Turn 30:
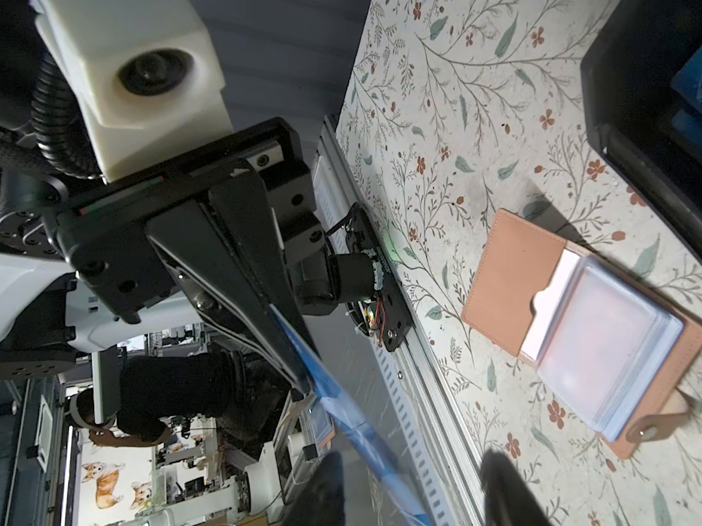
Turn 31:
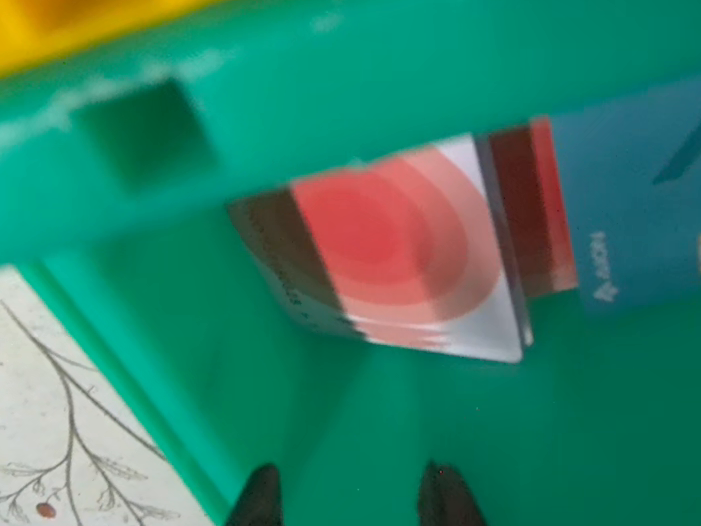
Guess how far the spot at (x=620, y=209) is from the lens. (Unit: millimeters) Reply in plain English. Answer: The camera is 119 mm from the spot at (x=620, y=209).
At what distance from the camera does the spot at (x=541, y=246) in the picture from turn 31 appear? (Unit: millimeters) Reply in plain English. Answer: The depth is 127 mm.
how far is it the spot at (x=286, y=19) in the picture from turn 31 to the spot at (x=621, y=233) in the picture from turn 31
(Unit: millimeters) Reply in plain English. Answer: Around 105 mm.
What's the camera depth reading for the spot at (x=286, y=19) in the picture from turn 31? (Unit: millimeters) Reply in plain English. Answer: Looks like 32 mm.
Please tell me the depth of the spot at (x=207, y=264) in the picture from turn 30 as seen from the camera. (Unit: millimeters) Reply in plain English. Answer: Maybe 158 mm.
